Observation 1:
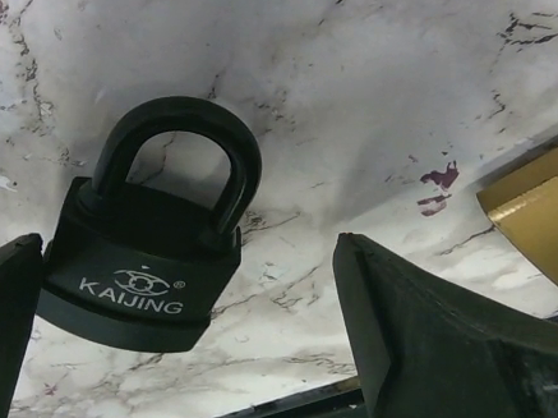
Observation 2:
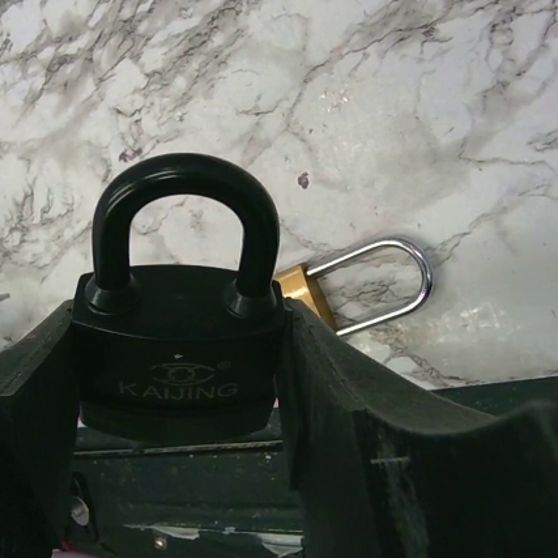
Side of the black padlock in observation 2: left.
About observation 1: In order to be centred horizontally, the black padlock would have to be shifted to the right.
